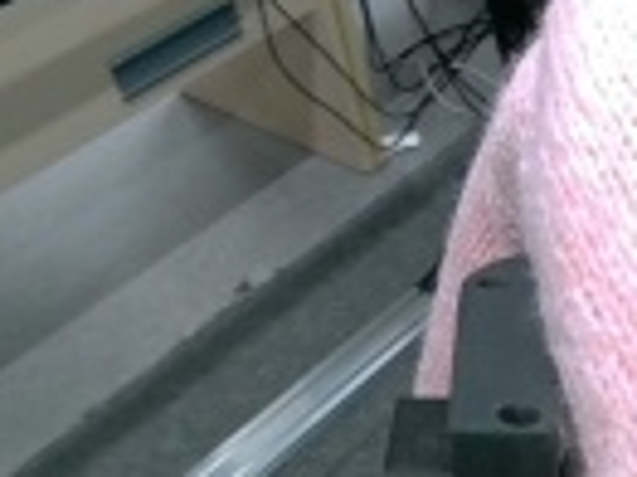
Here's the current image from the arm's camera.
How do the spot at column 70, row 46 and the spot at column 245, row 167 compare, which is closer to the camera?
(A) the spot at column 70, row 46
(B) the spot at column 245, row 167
(A)
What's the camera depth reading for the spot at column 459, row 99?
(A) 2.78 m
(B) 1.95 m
(B)
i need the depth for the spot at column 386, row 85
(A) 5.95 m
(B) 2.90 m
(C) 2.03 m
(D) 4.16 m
(C)
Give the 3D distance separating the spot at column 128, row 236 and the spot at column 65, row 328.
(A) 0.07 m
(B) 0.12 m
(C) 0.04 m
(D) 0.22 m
(D)
